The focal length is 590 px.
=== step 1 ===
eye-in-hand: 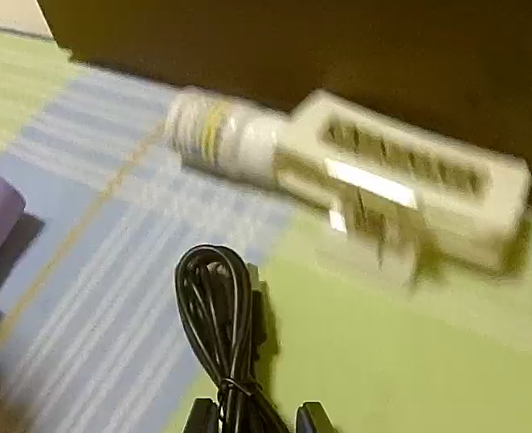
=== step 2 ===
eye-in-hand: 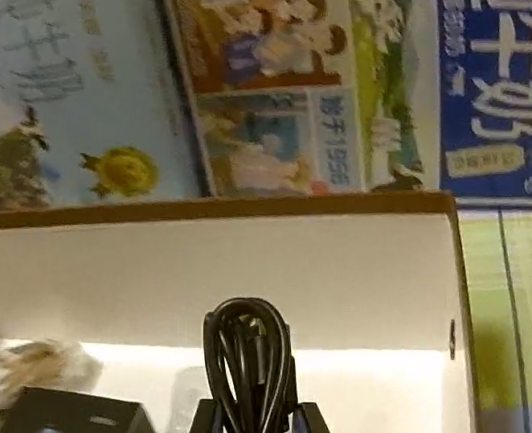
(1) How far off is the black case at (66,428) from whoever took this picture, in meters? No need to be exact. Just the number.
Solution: 0.29
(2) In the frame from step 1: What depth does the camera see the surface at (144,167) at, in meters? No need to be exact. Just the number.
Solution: 0.24
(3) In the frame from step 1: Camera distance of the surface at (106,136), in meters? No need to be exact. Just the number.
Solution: 0.26
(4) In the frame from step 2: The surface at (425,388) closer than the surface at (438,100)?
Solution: Yes.
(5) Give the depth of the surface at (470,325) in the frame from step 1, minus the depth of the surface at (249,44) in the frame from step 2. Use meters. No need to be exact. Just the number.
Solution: -0.23
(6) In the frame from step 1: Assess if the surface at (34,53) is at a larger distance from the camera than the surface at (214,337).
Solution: Yes.
